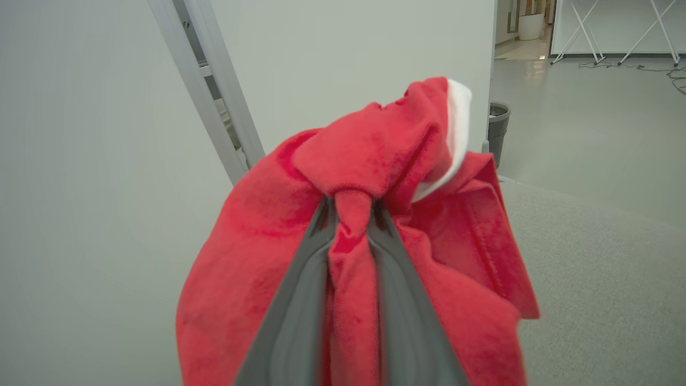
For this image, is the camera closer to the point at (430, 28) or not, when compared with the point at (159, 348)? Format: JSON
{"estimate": false}
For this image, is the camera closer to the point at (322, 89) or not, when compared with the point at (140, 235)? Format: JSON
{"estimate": false}
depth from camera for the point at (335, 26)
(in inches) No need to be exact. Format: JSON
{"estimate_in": 22}
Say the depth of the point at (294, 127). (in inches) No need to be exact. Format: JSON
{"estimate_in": 22}
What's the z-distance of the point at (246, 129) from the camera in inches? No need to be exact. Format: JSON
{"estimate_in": 20}
